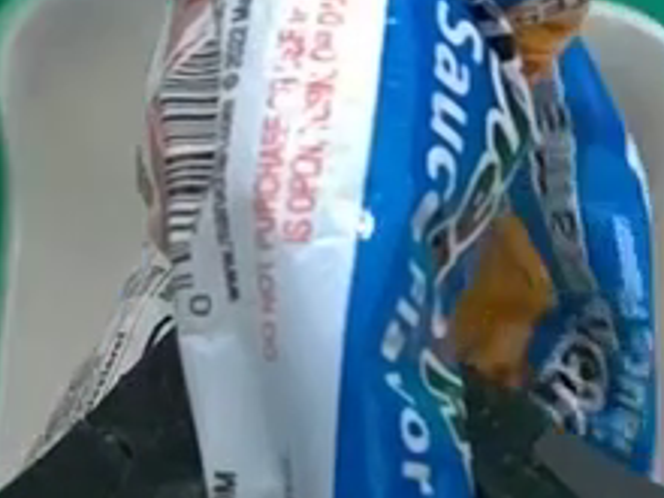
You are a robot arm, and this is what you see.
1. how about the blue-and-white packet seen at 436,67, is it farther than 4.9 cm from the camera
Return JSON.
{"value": true}
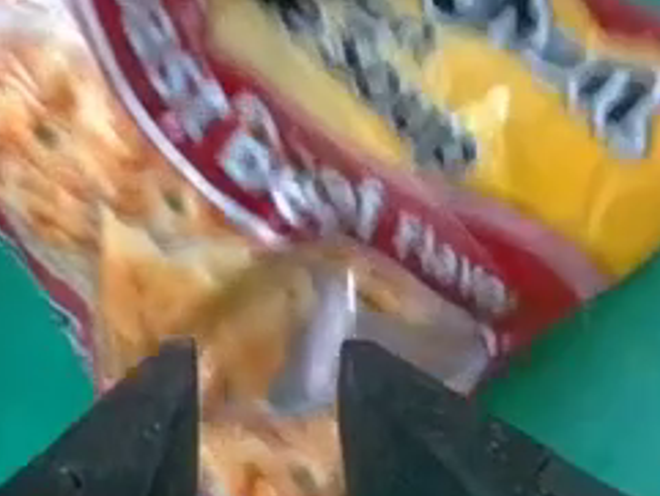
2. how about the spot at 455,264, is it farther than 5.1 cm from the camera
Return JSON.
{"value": true}
